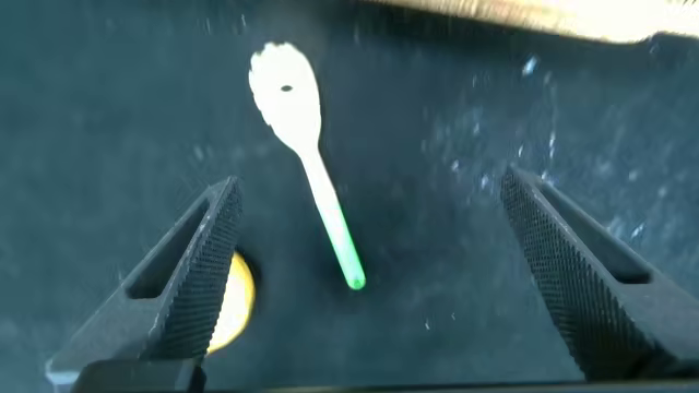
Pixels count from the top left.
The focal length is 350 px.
Let me know the depth of the pear at (x=232, y=307). Report lengths in inches. Roughly is fine.
Answer:
9
Camera-to-pasta spoon at (x=309, y=176) range, in inches? Roughly is fine.
Answer:
9
What is the depth value of the spot at (x=476, y=224), in inches? Roughly is fine.
Answer:
11
If I'm looking through this camera, how far away is the spot at (x=168, y=320), in inches? Roughly is fine.
Answer:
3
Who's closer to the camera, the spot at (x=369, y=250) or the spot at (x=170, y=298)?
Answer:
spot at (x=170, y=298)
